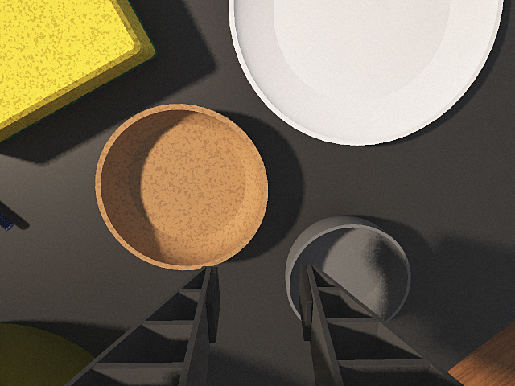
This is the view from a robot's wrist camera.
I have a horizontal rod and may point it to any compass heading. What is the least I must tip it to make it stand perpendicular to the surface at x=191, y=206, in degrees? 90°
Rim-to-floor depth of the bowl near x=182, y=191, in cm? 1.8cm
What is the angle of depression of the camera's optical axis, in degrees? 75°
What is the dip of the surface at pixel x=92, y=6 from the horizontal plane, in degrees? 0°
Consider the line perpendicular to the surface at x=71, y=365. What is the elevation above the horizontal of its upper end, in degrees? 17°
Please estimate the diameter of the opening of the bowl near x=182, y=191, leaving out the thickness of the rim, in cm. 8.0cm
